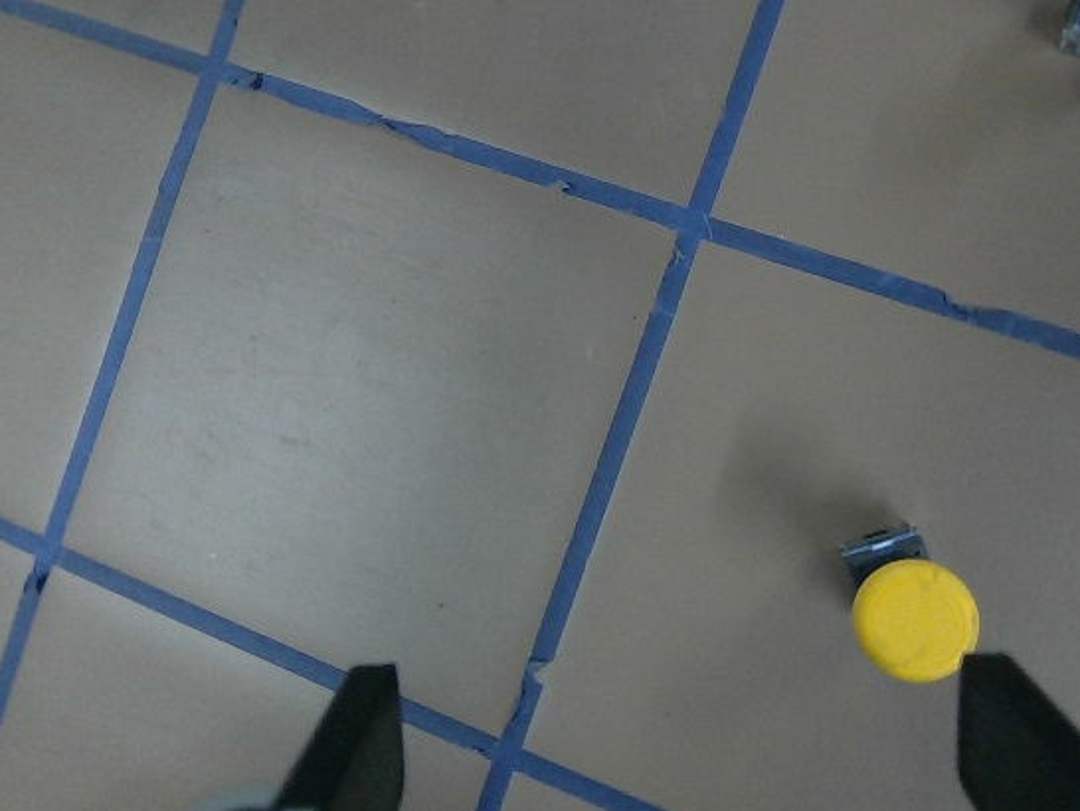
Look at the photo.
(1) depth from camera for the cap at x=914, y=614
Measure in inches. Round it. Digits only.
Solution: 11
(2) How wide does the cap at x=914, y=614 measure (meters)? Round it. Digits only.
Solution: 0.04
